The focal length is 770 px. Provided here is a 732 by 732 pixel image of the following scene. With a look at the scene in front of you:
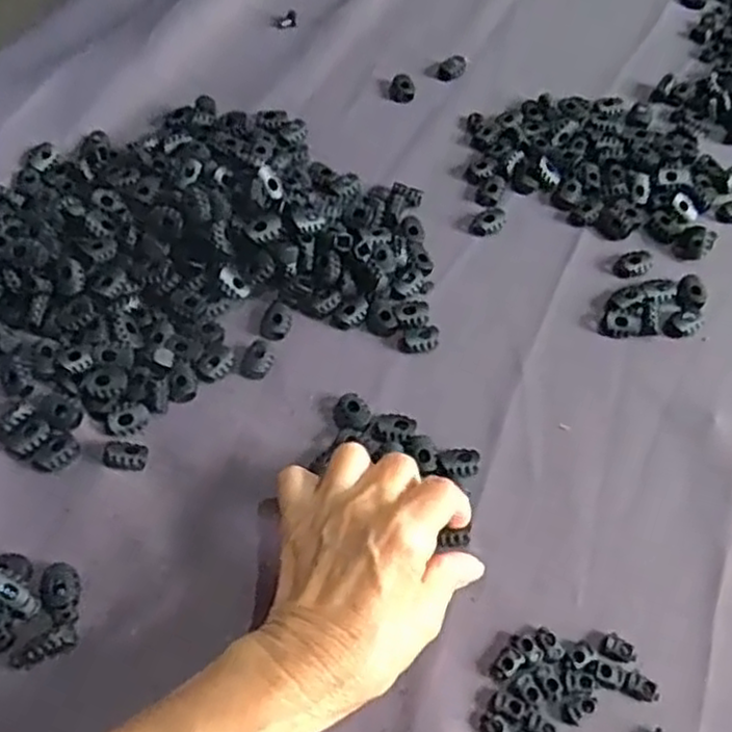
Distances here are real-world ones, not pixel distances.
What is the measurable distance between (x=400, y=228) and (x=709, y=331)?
0.204 m

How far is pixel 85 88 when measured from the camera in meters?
0.554

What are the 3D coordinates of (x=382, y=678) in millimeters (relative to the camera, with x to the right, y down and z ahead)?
(7, 128, 314)

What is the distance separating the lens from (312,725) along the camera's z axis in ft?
0.966

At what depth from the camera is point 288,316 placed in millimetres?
459

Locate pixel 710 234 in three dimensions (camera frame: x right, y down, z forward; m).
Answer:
(0.227, -0.087, 0.505)

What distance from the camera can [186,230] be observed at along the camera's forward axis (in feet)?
1.488

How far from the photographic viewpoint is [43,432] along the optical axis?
15.84 inches

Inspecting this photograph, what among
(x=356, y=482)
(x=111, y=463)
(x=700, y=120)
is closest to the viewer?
(x=356, y=482)

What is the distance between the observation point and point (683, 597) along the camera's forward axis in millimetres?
384

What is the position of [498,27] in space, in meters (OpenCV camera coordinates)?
(0.111, -0.284, 0.642)

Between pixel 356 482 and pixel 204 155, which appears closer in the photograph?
pixel 356 482

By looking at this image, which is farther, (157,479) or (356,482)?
(157,479)

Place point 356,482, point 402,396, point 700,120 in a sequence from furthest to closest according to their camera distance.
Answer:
point 700,120, point 402,396, point 356,482

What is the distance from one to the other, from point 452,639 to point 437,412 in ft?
0.409

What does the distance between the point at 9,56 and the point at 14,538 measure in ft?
1.208

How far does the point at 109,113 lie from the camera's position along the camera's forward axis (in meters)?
0.550

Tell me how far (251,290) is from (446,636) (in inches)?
8.89

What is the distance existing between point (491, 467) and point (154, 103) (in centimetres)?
36.3

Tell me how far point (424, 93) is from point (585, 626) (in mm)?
399

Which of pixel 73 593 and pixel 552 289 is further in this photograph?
pixel 552 289

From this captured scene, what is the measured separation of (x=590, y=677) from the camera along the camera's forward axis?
1.177ft

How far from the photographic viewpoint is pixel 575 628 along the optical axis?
37.2cm
